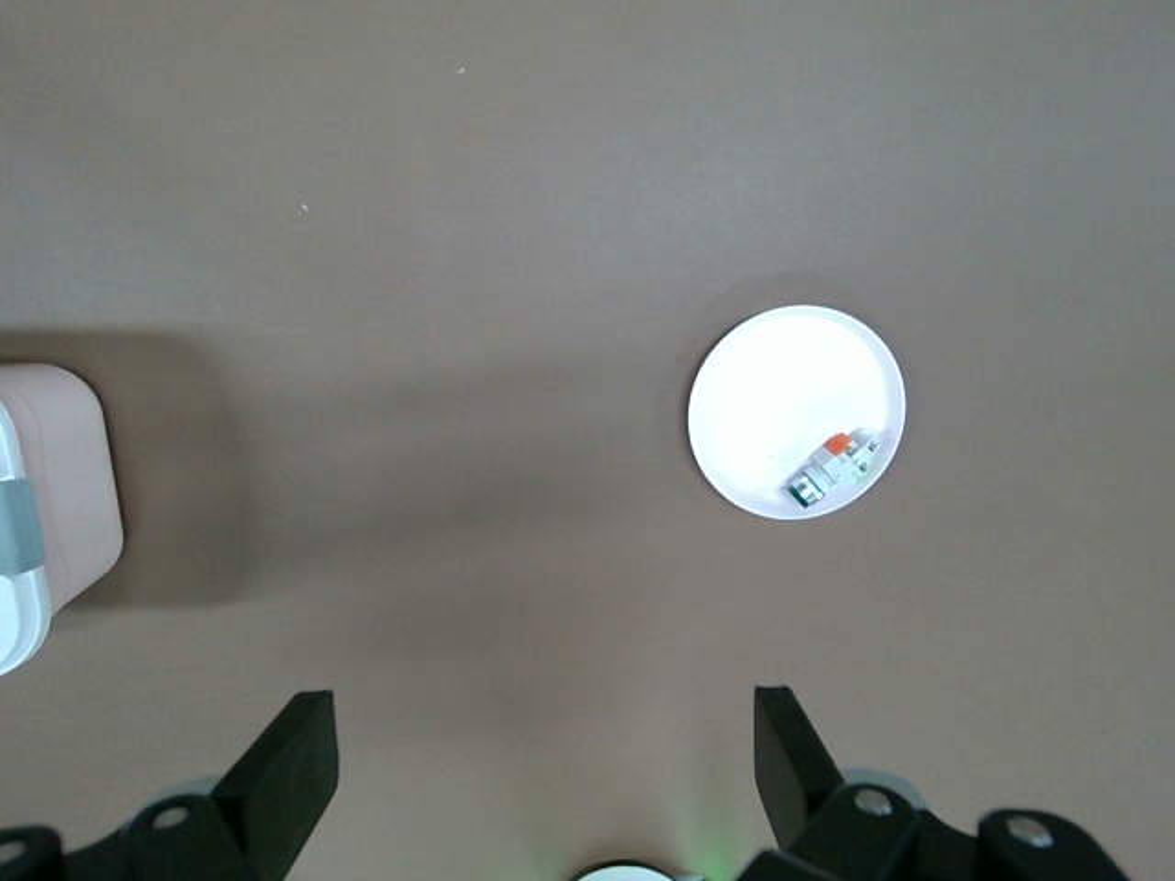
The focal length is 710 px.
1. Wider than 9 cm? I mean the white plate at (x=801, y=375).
yep
